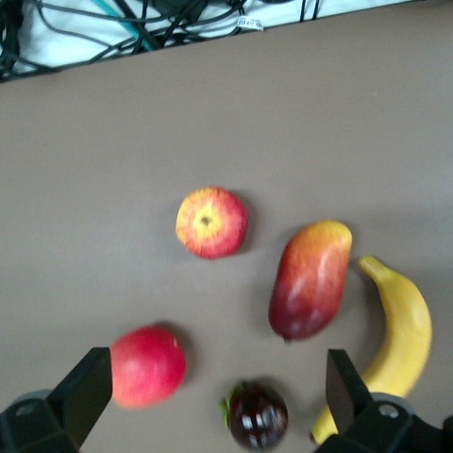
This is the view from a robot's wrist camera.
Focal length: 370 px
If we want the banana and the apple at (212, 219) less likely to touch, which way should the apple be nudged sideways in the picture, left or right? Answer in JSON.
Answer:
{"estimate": "left"}
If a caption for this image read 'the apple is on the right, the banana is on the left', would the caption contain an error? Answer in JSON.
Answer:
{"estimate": "yes"}
